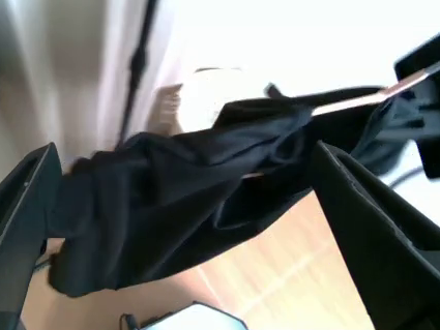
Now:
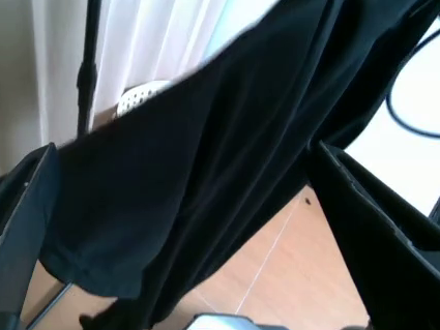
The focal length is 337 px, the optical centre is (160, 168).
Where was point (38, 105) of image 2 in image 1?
[102, 71]
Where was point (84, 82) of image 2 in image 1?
[134, 66]
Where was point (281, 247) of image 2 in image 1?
[308, 267]
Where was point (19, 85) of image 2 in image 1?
[86, 51]
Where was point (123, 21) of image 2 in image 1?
[203, 6]
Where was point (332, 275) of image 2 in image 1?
[354, 313]
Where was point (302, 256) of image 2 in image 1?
[328, 283]
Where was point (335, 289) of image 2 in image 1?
[352, 327]
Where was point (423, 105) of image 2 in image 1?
out of view
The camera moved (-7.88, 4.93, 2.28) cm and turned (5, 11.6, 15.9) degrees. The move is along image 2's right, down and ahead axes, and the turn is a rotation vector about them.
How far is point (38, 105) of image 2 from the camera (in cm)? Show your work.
In image 1: (102, 71)
Lens distortion: small
Corrected for the turn = (102, 71) rotated by (-5, -11.6, -15.9) degrees = (9, 127)
Shift in x = 9 − 38 = -29 px
Pixels from centre = 9 − 160 = -151 px
Depth = (focal length × move right − pixels from centre × move ahead) ÷ shift = (337 × (-7.88) − (-151) × 2.28) ÷ (-29) = (-2655.56 − (-344.28)) ÷ (-29) = -2311.28 ÷ (-29) = 79.7 cm
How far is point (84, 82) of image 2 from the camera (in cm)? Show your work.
In image 1: (134, 66)
Lens distortion: small
Corrected for the turn = (134, 66) rotated by (-5, -11.6, -15.9) degrees = (41, 114)
Shift in x = 41 − 84 = -43 px
Pixels from centre = 41 − 160 = -119 px
Depth = (focal length × move right − pixels from centre × move ahead) ÷ shift = (337 × (-7.88) − (-119) × 2.28) ÷ (-43) = (-2655.56 − (-271.32)) ÷ (-43) = -2384.24 ÷ (-43) = 55.4 cm
